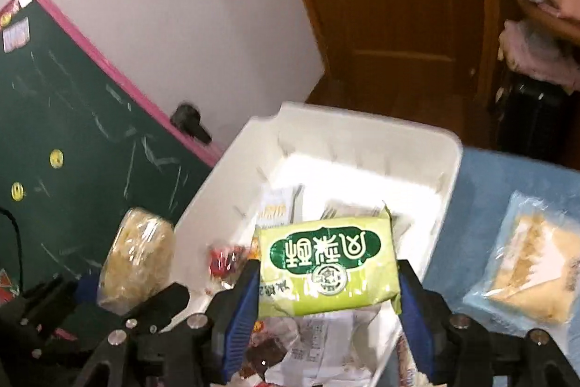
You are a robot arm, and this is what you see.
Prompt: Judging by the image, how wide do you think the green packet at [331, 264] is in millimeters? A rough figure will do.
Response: Around 37mm

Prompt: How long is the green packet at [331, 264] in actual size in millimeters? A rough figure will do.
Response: Around 54mm

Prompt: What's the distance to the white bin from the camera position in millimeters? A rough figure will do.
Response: Around 362mm

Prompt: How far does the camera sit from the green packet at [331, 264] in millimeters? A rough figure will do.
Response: Around 109mm

